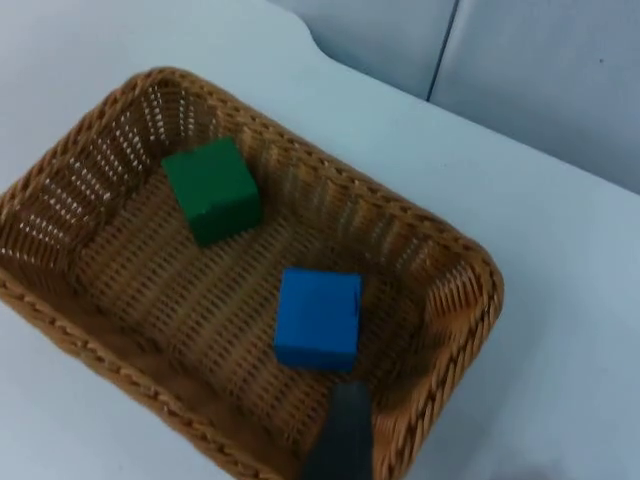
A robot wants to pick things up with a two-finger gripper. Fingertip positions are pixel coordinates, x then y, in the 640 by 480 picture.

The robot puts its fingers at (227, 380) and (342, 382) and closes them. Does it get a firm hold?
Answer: No

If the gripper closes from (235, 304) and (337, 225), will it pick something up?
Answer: No

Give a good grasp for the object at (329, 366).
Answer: [[261, 318], [372, 329]]

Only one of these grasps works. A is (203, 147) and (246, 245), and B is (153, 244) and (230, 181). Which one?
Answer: A

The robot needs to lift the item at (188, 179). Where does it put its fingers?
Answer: [[165, 217], [262, 179]]

